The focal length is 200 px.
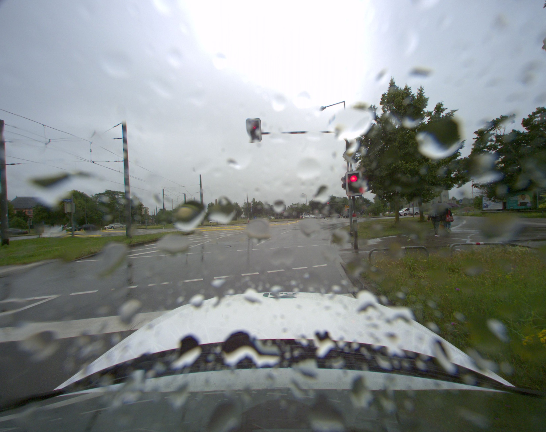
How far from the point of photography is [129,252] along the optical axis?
9.20m

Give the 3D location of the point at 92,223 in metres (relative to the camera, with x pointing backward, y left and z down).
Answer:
(-75.97, 68.40, 3.04)

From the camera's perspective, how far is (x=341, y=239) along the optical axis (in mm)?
11045

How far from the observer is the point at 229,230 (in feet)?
70.1

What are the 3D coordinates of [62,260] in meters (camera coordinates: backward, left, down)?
(-7.51, 7.87, 1.67)

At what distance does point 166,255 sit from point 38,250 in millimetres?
10063

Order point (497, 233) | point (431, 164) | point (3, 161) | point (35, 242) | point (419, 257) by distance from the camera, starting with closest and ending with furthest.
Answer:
point (419, 257) → point (497, 233) → point (431, 164) → point (3, 161) → point (35, 242)

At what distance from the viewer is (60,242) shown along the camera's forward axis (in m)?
15.9

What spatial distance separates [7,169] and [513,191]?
59.2 meters

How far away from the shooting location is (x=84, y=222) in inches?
2322

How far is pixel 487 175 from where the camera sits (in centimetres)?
3456

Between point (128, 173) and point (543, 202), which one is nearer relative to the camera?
point (128, 173)

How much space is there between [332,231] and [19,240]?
27.4 metres

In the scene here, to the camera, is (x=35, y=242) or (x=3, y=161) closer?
(x=3, y=161)

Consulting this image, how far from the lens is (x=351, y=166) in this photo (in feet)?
28.4

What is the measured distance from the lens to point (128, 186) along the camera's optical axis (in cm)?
1454

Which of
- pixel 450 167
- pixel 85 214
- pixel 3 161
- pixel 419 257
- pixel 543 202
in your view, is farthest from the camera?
pixel 85 214

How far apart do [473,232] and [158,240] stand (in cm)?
1839

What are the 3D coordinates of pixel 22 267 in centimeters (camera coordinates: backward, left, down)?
(-668, 832, 171)

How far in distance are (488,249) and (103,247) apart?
549 inches

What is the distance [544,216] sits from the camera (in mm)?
19659

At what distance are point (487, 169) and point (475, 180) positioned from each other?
8.30ft

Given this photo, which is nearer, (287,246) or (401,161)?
(287,246)
